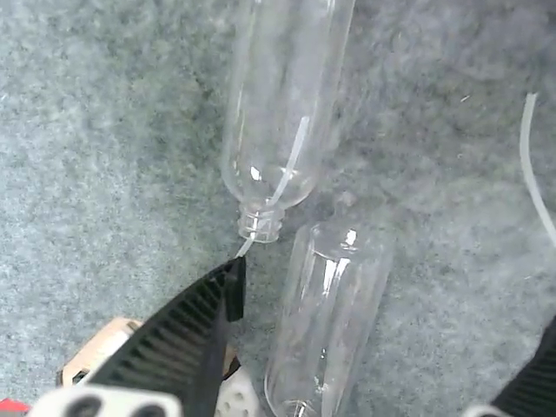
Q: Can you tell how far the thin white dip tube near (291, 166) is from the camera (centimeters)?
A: 18.8 cm.
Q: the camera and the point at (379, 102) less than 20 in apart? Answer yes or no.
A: Yes.
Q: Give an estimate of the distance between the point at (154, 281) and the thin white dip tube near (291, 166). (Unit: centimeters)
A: 10.2 cm.
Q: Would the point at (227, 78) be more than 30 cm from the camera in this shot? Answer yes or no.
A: No.
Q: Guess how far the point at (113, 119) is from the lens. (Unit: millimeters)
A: 202 mm.
